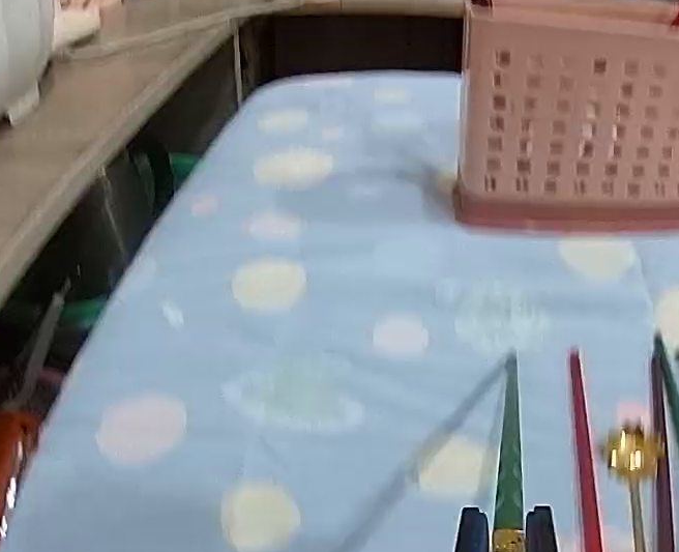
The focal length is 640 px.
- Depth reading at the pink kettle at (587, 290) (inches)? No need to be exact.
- not in frame
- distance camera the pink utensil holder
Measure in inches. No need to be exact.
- 15 inches
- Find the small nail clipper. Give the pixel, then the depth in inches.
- no small nail clipper in this image
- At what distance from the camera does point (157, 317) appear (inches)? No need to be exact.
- 15 inches
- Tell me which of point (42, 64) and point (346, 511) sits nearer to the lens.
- point (346, 511)
